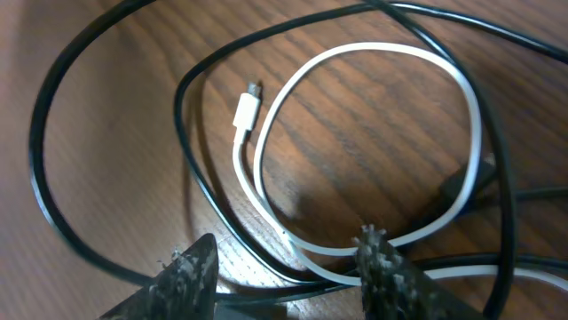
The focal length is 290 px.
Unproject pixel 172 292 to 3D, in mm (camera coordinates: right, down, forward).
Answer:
(-25, 30, 65)

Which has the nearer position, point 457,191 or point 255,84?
point 457,191

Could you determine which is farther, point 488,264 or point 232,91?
point 232,91

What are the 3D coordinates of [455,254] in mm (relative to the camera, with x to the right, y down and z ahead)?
(73, 40, 119)

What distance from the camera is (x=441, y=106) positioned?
13.1cm

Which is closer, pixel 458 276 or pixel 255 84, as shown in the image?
pixel 458 276

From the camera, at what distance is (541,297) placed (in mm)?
110

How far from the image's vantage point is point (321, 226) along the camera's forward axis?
5.25 inches

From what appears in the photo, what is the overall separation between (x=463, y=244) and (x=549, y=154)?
0.051m

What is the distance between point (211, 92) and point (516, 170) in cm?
14.9

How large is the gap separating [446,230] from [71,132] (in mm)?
213

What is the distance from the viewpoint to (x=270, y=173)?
0.471ft

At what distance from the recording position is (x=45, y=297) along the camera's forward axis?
0.160m

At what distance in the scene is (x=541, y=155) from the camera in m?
0.118

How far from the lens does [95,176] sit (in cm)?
16.7

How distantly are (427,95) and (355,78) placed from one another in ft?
0.112

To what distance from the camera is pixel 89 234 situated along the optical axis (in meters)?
0.161

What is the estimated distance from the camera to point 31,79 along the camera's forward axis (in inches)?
7.60

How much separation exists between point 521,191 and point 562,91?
4.7 cm

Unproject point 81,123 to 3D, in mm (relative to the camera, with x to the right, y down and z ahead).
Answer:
(-124, -22, 177)

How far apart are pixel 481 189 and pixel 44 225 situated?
0.761 ft
